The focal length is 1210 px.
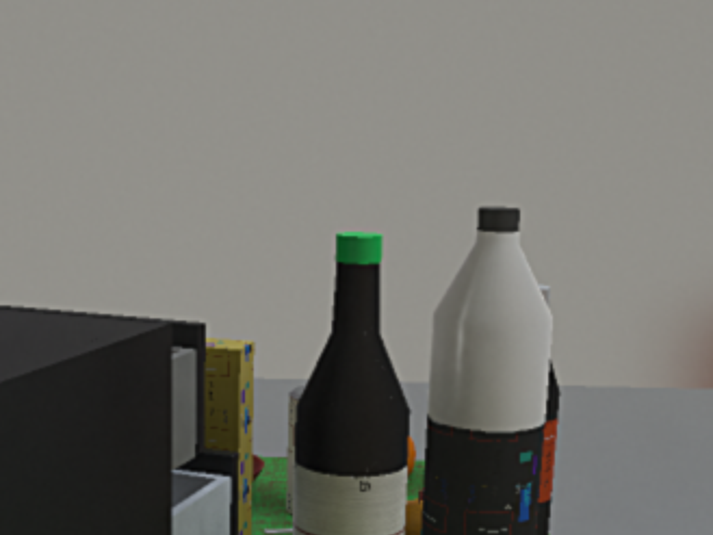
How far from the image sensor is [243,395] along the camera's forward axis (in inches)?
40.02

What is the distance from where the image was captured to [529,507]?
0.900 m

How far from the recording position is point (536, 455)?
2.947 feet

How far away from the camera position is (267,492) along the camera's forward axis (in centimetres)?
120.9

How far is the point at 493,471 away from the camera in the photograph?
34.68 inches

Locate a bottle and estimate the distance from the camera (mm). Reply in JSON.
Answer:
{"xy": [484, 434], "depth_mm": 878}
